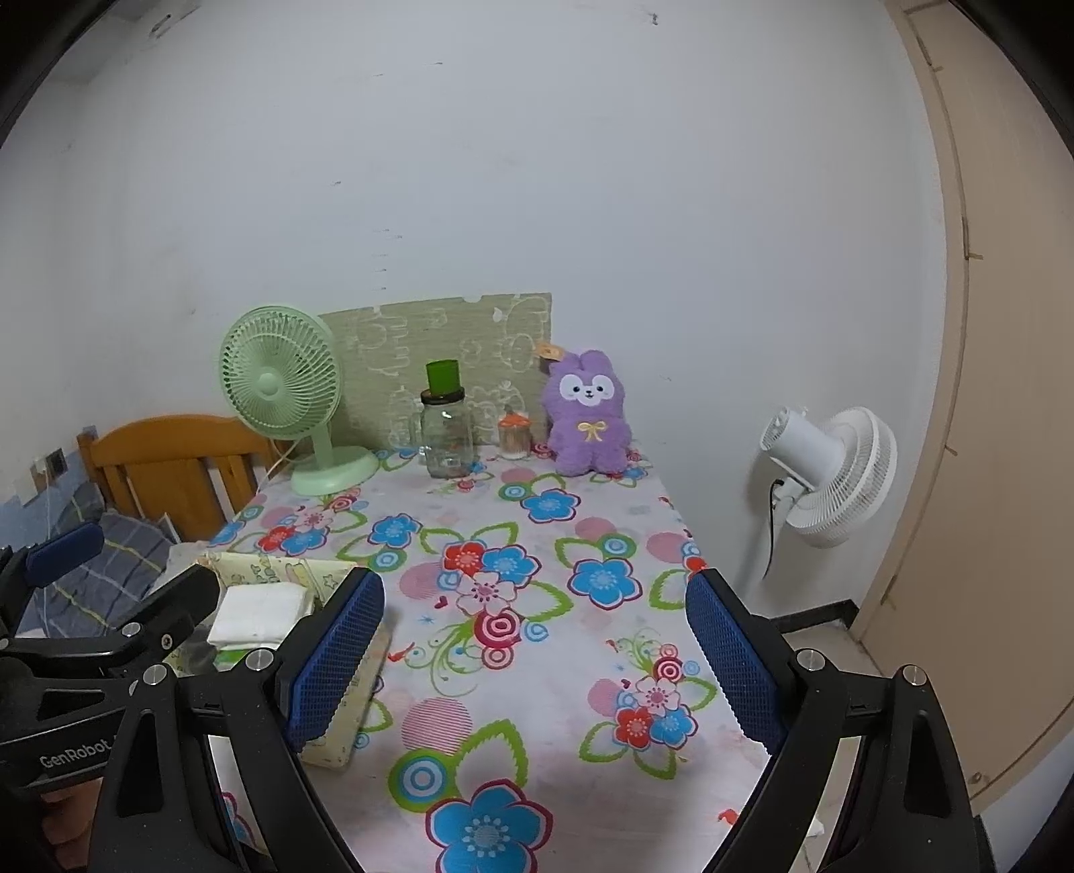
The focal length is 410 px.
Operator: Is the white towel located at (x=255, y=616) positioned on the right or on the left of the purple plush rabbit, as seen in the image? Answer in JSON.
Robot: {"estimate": "left"}
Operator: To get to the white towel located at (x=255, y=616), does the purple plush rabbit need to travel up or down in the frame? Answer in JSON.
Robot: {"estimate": "down"}
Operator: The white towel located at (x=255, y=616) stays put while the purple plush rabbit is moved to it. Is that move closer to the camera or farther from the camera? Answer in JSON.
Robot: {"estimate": "closer"}
